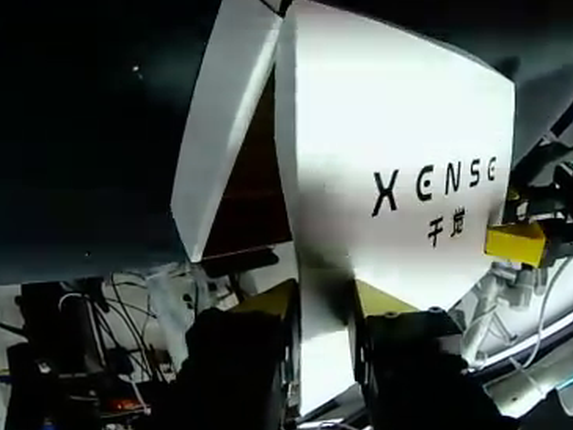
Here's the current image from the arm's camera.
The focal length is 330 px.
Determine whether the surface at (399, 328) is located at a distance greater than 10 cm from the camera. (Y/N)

N.

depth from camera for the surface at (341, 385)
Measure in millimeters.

Measured from the camera, the surface at (341, 385) is 155 mm away.

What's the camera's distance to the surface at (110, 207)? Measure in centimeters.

The estimated depth of the surface at (110, 207) from the camera is 17.6 cm.

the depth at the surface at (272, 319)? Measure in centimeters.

Along the camera's viewing axis, the surface at (272, 319) is 9.1 cm out.

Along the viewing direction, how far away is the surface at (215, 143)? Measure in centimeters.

The depth of the surface at (215, 143) is 12.4 cm.

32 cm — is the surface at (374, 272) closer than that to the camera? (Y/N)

Y.

